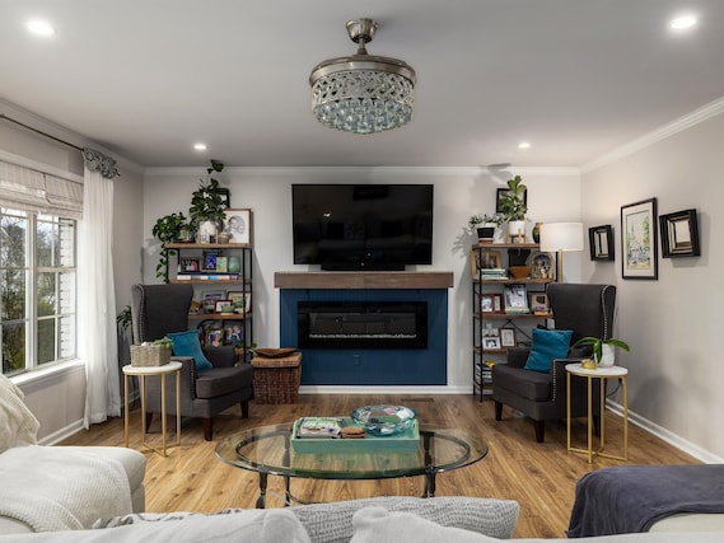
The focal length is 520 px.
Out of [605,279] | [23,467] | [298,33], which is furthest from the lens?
[605,279]

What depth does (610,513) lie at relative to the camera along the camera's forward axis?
1950 millimetres

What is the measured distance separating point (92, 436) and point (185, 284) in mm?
1608

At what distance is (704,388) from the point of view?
3643mm

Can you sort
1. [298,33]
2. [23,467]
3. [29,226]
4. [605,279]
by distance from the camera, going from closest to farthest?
[23,467], [298,33], [29,226], [605,279]

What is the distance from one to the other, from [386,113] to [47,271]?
3303mm

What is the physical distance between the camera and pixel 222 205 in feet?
18.3

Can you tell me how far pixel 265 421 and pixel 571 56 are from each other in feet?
11.9

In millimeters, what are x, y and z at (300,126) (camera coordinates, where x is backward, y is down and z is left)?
(-4100, -1139, 479)

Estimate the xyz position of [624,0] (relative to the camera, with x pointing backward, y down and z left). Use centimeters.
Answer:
(-220, -114, -111)

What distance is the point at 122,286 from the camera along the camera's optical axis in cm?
517

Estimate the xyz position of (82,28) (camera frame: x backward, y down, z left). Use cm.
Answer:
(-246, -114, 131)

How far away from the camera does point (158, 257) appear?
5665mm

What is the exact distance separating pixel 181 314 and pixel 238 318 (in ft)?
2.49

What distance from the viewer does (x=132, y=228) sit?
5.42 m

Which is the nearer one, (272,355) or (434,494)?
(434,494)

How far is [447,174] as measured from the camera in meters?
5.66

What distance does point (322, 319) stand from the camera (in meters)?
5.62

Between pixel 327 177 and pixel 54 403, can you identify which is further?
pixel 327 177

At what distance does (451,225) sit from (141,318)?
3228 mm

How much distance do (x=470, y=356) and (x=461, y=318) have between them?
0.42m

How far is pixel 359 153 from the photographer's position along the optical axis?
4977 mm

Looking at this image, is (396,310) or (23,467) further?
(396,310)
